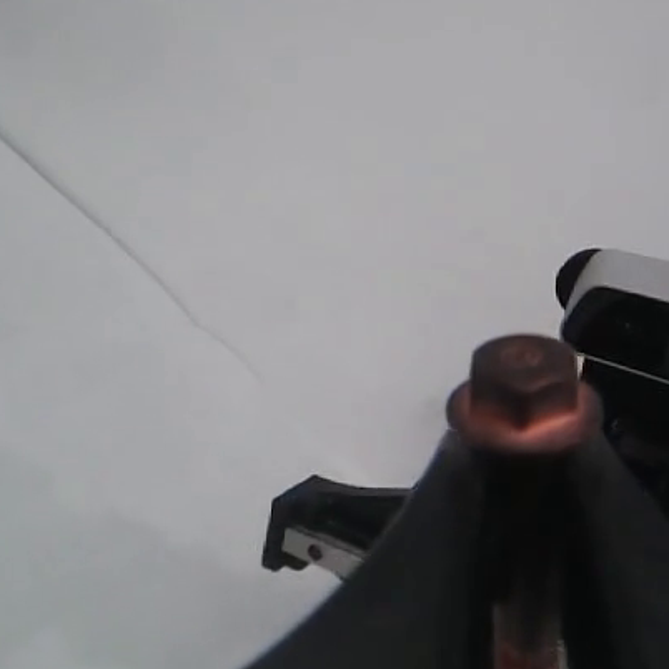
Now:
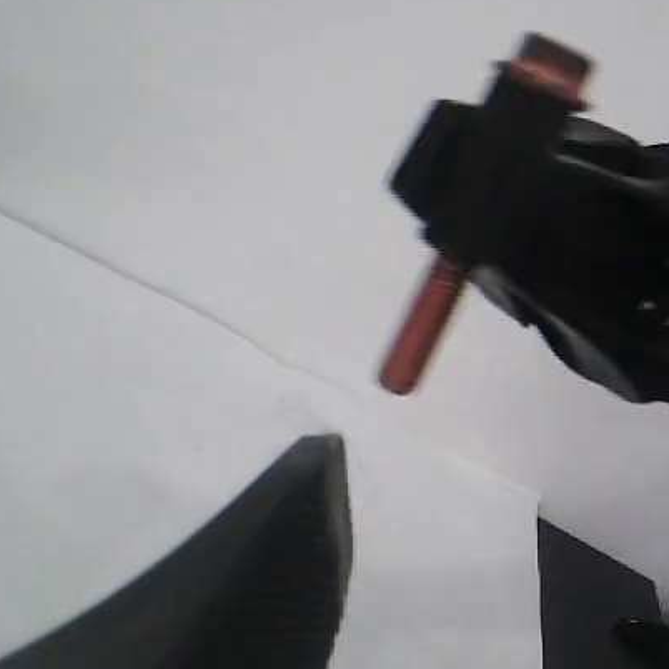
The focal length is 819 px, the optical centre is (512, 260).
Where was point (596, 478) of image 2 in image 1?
hidden
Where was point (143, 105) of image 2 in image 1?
[133, 28]
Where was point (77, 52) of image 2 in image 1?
out of view
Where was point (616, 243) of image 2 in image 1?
moved
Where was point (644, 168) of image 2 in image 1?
moved
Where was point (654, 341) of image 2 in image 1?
moved
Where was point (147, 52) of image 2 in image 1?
out of view
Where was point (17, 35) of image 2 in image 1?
out of view
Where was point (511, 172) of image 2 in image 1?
moved
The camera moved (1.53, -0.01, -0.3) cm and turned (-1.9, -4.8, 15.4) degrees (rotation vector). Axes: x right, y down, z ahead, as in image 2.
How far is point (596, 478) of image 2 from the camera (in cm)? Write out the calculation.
Match in image 1: hidden, so can't triangulate
Estimated depth ≈ 76.6 cm
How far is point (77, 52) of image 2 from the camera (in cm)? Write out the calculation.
Match in image 1: out of view, so can't triangulate
Estimated depth ≈ 67.2 cm
